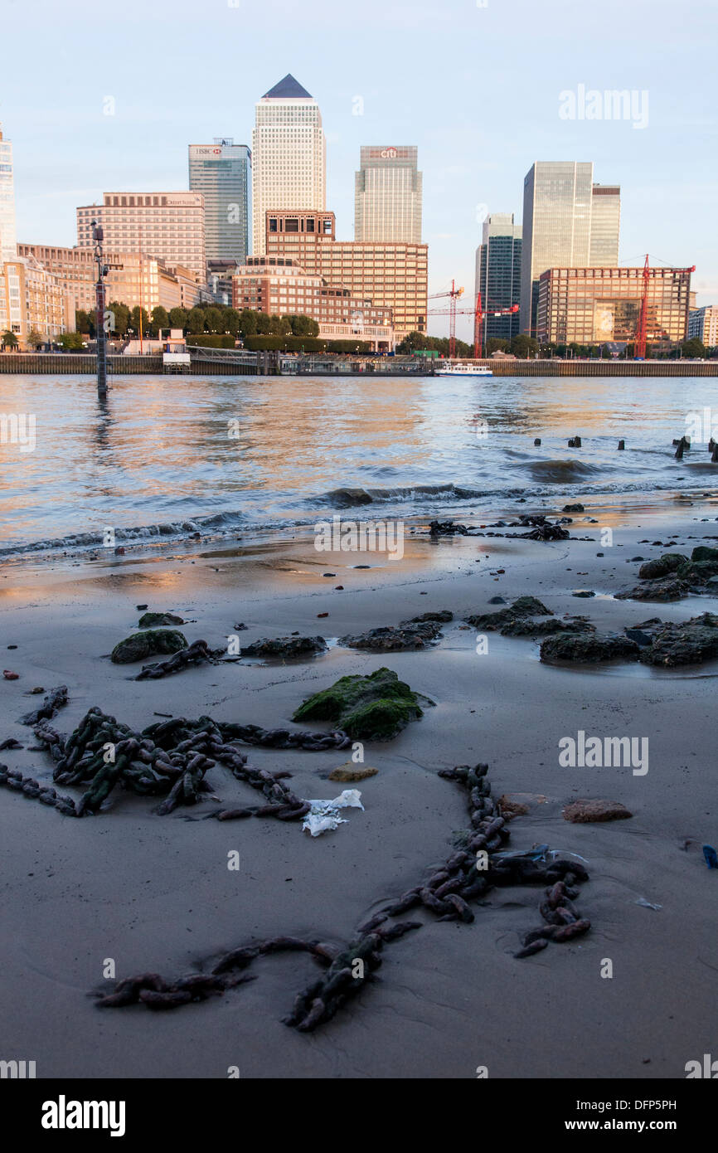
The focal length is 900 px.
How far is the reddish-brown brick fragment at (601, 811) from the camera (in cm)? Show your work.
Endpoints: (562, 812), (632, 812)
True size ≈ 31.8 cm
Size in the image = 632 - 562 = 70 px
Distance = focal length × true size / size in the image = 900 × 31.8 / 70 = 408.9 cm
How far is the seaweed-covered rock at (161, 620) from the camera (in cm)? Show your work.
Endpoints: (137, 624), (183, 620)
True size ≈ 39.7 cm
Size in the image = √((183 - 137)² + (624 - 620)²) = 46 px
Distance = focal length × true size / size in the image = 900 × 39.7 / 46 = 776.7 cm
